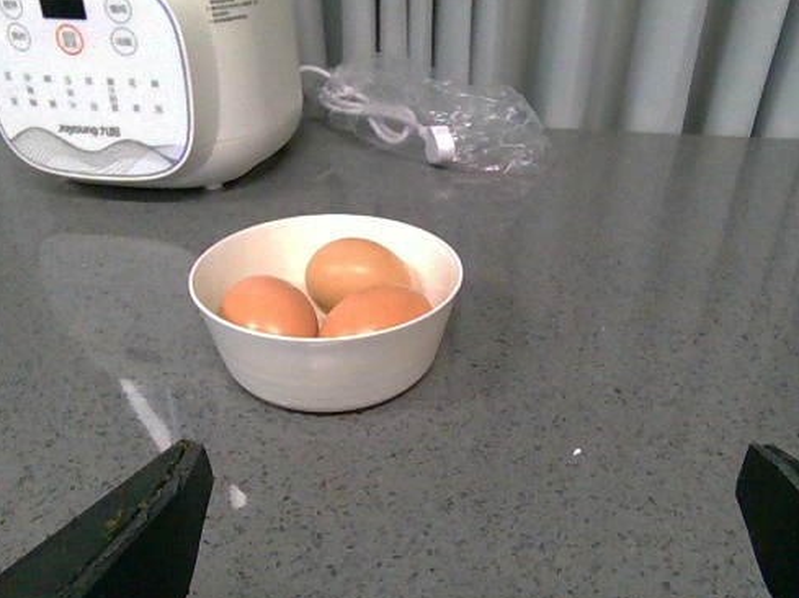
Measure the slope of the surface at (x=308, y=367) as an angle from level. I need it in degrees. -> 74
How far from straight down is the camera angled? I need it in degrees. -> 61
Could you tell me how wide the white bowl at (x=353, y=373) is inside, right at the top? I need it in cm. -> 11.1
